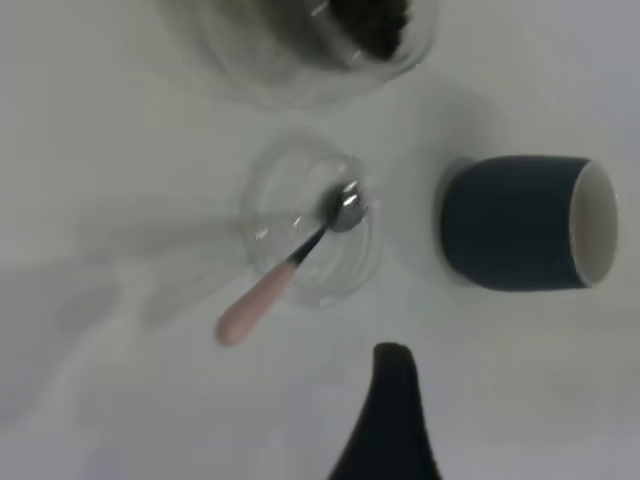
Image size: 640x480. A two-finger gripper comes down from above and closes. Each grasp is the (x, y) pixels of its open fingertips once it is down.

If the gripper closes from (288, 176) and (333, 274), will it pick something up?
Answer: No

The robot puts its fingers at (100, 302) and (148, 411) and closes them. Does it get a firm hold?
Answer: No

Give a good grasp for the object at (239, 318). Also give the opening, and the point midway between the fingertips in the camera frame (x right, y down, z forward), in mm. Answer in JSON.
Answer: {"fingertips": [[235, 239], [262, 326]], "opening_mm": 43, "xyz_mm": [-35, 16, 277]}

